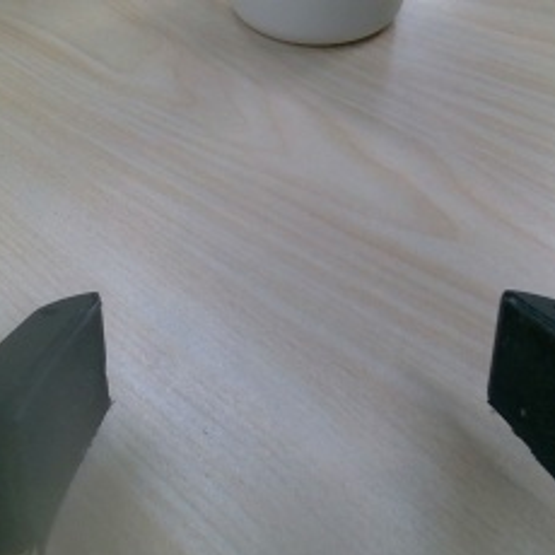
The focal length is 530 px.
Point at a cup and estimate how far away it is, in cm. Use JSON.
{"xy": [334, 27], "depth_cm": 18.9}
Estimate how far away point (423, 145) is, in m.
0.17
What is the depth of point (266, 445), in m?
0.11
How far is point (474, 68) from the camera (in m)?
0.19
